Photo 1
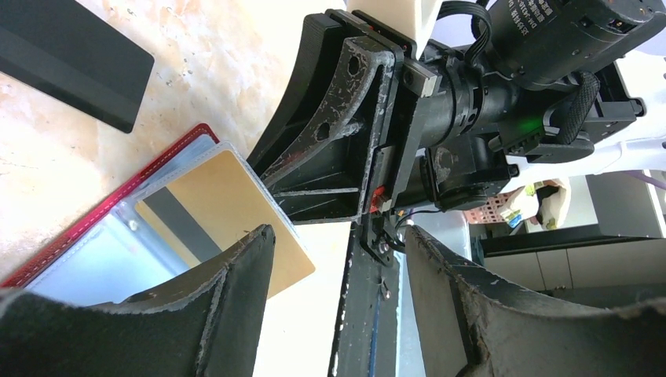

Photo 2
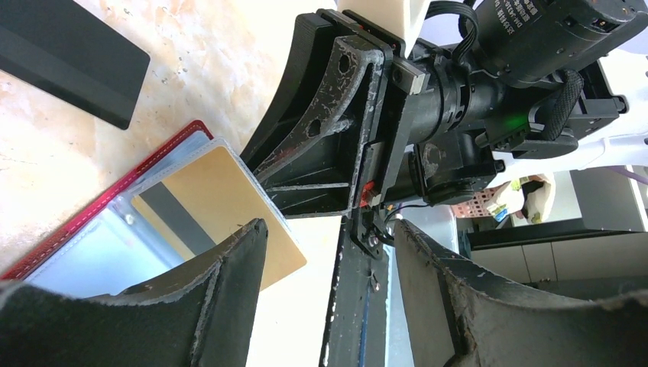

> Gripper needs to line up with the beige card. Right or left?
left
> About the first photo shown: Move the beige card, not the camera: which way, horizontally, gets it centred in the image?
right
